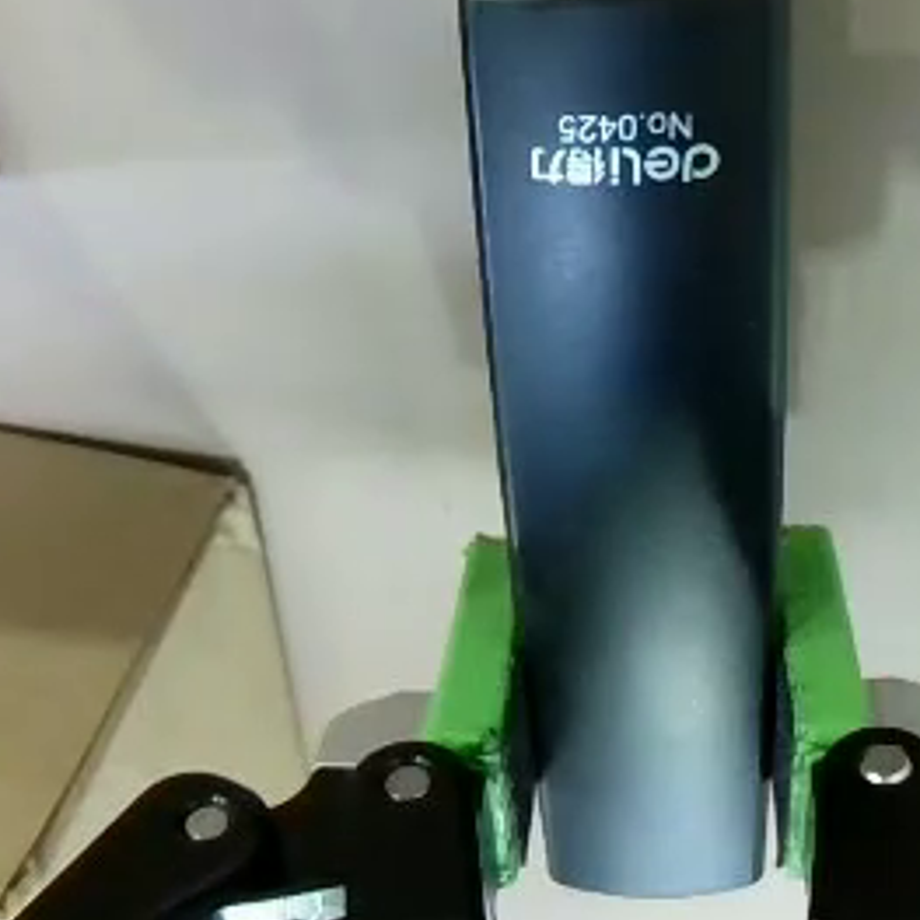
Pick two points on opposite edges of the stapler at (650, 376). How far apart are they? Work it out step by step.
Actual size ≈ 2.7 cm
Opposite edges: (490, 378), (784, 376)
Size in pixels = √((784 - 490)² + (378 - 376)²) = 294 px
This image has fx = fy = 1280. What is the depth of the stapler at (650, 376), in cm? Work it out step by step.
Depth = focal length · actual size / size in pixels = 1280 · 2.7 / 294 = 11.8 cm
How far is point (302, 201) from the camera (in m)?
0.162
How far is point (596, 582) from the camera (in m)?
0.125
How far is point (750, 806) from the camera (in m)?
0.138
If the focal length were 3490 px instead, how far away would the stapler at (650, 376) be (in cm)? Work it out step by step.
Depth = focal length · actual size / size in pixels = 3490 · 2.7 / 294 = 32.1 cm
